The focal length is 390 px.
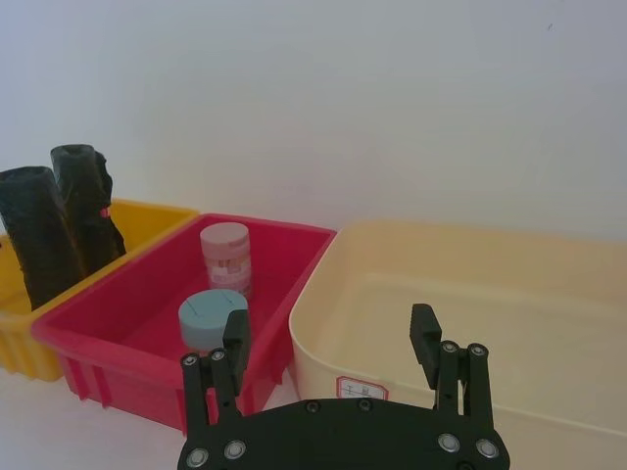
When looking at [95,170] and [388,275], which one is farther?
[388,275]

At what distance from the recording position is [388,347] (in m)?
0.369

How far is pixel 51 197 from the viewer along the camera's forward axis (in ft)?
1.098

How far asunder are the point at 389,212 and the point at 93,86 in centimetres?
45.4

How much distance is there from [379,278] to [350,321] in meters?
0.082

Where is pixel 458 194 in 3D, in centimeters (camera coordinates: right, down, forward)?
(17.3, -4.9, 46.2)

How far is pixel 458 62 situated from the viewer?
401 millimetres

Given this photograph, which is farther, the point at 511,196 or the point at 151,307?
the point at 511,196

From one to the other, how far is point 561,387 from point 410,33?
0.368m

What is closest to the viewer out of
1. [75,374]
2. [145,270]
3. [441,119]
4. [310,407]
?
[310,407]

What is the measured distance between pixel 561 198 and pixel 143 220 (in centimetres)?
51.0

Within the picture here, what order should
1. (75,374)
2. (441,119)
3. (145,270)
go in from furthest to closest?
1. (441,119)
2. (145,270)
3. (75,374)

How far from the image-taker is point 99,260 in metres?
0.436

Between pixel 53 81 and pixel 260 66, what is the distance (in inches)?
13.30

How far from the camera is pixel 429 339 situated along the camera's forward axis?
155 mm

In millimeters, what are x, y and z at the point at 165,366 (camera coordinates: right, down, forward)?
(-97, 85, 247)

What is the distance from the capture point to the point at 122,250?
47.0 centimetres

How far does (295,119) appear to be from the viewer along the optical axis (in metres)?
0.479

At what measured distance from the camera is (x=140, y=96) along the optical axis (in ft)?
1.746

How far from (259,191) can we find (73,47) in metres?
0.320

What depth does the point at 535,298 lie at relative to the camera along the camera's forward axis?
42.3 cm

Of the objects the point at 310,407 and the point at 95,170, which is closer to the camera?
the point at 310,407

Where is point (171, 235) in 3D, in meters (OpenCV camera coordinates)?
(-0.157, 0.001, 0.422)
